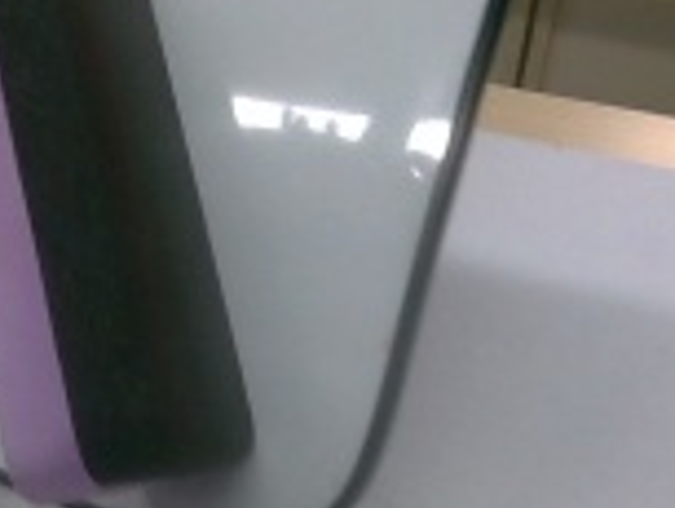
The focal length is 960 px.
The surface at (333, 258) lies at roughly nineteen centimetres from the camera.
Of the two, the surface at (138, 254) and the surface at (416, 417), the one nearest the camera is the surface at (138, 254).
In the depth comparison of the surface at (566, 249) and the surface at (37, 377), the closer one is the surface at (37, 377).
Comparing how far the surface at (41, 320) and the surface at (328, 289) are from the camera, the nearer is the surface at (41, 320).
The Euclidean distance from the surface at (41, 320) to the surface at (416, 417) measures fourteen centimetres.
